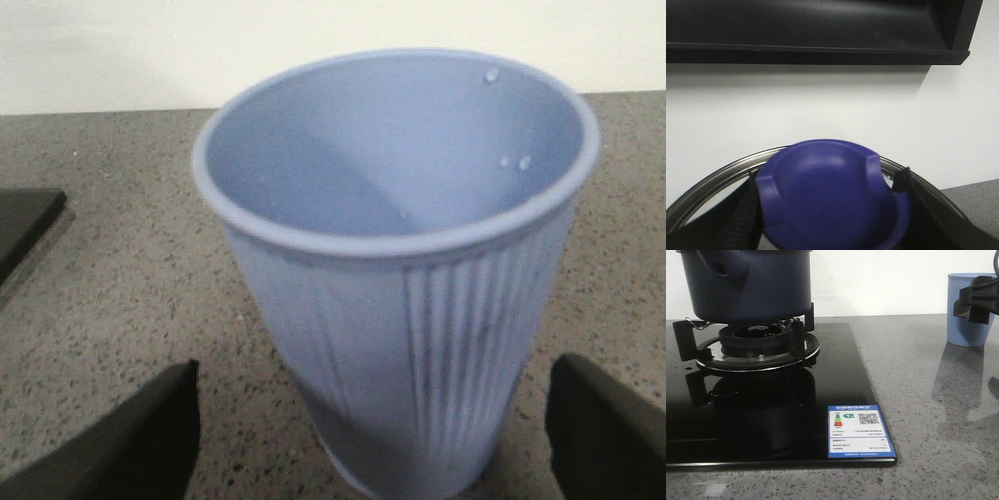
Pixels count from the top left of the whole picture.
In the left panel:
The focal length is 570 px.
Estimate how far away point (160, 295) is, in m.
0.26
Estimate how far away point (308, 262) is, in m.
0.10
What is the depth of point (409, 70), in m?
0.15
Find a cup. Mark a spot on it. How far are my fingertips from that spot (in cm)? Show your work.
Where the fingertips would meet: at (381, 400), depth: about 11.7 cm
Cup: at (397, 268), depth: about 9.7 cm
Ahead = object depth - fingertip depth = 9.7 - 11.7 = -2.0 cm
Right of the fingertips: about 0.3 cm
Down from the fingertips: about -2.8 cm
Straight-line distance = sqrt(ahead^2 + right^2 + down^2) = sqrt((-2.0)^2 + 0.3^2 + (-2.8)^2) = 3.5 cm
